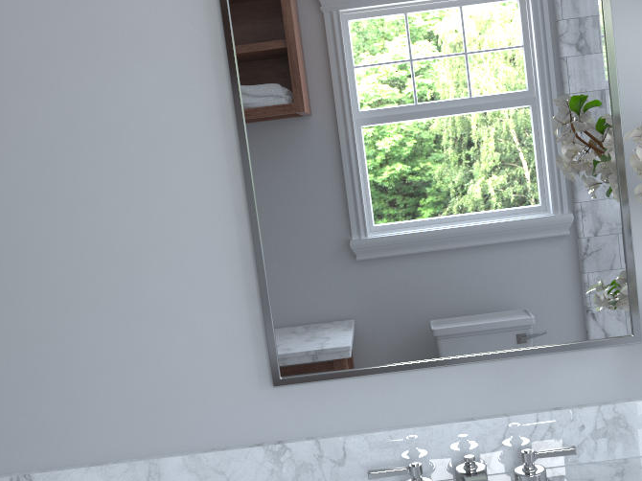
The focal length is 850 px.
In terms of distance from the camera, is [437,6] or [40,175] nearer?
[437,6]

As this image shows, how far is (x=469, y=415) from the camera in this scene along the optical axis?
161cm

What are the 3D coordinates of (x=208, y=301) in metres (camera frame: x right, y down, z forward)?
(-0.21, 0.11, 1.62)

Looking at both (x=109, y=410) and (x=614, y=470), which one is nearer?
(x=614, y=470)

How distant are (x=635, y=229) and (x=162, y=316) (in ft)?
2.96

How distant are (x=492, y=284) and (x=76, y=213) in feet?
2.58

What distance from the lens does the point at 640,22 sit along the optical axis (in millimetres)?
1512

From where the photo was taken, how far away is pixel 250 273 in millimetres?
1607

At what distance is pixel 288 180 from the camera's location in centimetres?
156

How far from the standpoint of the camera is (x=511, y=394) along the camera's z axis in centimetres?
160

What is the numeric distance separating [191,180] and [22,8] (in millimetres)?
432

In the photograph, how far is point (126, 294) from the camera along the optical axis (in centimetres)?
163

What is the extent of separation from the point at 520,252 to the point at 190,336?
64 cm

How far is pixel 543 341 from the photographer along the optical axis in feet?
5.11

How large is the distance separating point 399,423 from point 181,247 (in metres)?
0.53

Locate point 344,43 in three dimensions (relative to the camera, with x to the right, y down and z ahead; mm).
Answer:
(43, -353, 1526)

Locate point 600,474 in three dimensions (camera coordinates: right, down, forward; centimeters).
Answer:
(51, 43, 152)

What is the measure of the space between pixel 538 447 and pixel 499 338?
0.23m

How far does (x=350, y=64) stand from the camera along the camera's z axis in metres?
1.53

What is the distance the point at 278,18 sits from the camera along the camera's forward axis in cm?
153

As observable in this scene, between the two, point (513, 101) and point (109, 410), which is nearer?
point (513, 101)
